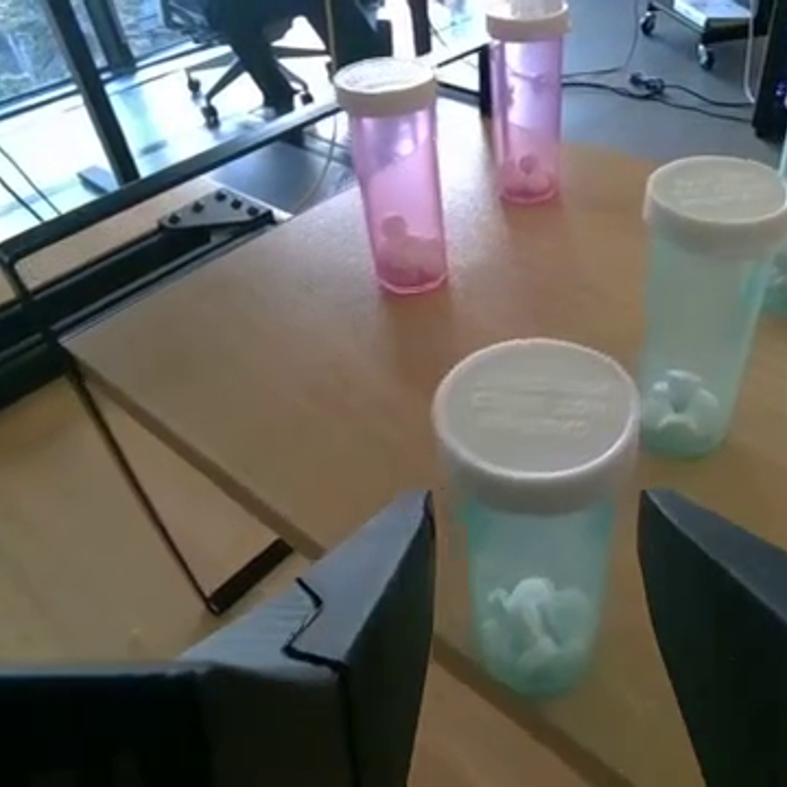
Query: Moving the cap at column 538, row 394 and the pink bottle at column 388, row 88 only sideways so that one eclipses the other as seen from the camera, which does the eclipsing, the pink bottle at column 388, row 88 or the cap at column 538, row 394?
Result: The cap.
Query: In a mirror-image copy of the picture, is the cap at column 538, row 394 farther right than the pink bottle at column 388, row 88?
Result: No.
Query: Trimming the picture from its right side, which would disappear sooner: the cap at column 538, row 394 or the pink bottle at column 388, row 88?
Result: The cap.
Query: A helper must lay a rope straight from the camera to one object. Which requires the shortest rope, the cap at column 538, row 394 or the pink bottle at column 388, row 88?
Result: The cap.
